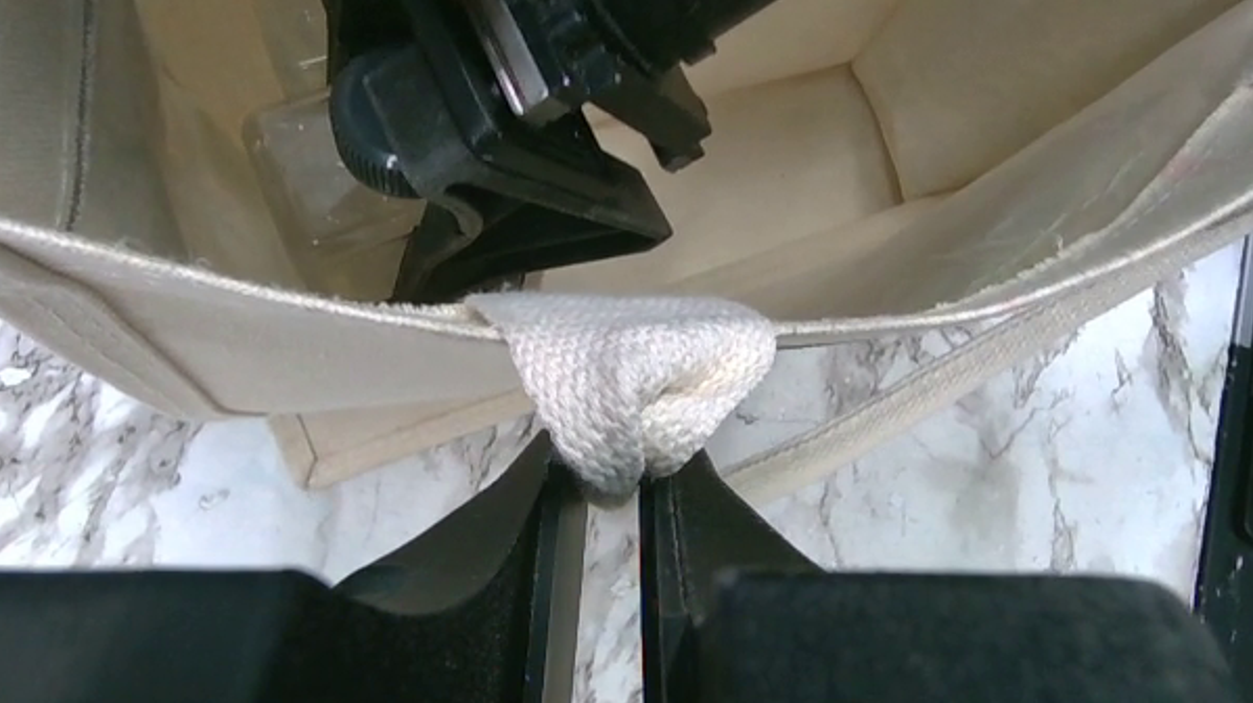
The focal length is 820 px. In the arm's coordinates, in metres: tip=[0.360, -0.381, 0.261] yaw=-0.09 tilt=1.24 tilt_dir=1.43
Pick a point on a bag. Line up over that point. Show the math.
Bag: pixel (931, 183)
Spot straight below the gripper: (618, 426)
Error right in the picture ≈ 0.174 m
Error up in the picture ≈ 0.171 m
Picture right, in the arm's axes = (cos(yaw), sin(yaw)) = (cos(-0.09), sin(-0.09)) = (0.996, -0.090)
Picture up, in the arm's axes = (-sin(yaw), cos(yaw)) = (0.090, 0.996)
Move = error right * picture right + error up * picture up = 0.174 * (0.996, -0.090) + 0.171 * (0.090, 0.996) = (0.189, 0.155) m
New position = tip + move = (0.360, -0.381) + (0.189, 0.155) = (0.549, -0.226) m
Length of the move = sqrt(0.189^2 + 0.155^2) = 0.244 m
Already lined up (within 0.02 m)? 0.244 >= 0.02, so no
